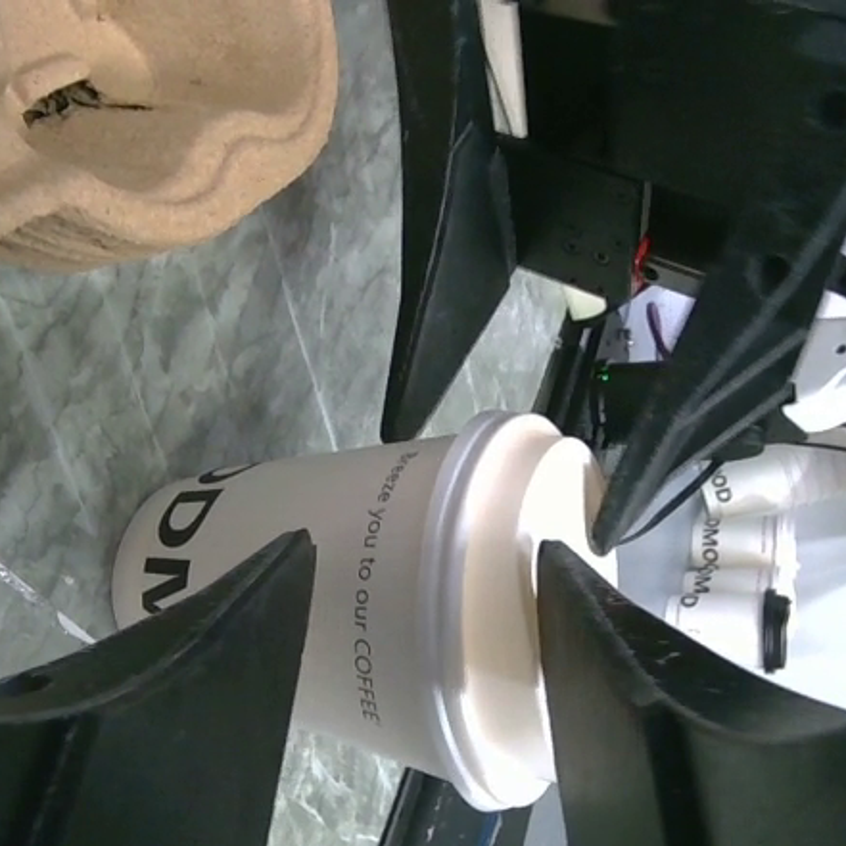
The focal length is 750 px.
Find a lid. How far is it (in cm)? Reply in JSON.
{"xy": [503, 578], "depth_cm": 14.8}
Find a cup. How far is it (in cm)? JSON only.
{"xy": [323, 578], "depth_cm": 16.0}
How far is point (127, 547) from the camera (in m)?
0.202
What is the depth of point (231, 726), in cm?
9.5
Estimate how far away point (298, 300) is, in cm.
27.4
